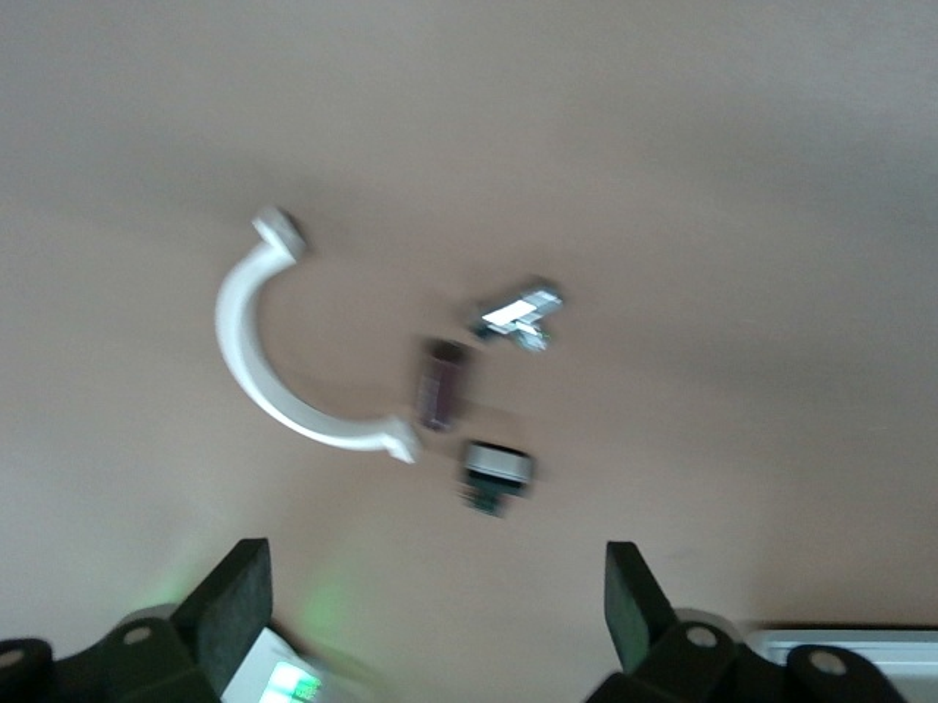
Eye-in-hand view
### What depth would a depth sensor at the camera report for the white curved clamp seen at x=282, y=248?
0.363 m

### What is the two-direction offset between the gripper axis and the white curved clamp seen at x=282, y=248?
left: 0.113 m, up: 0.114 m

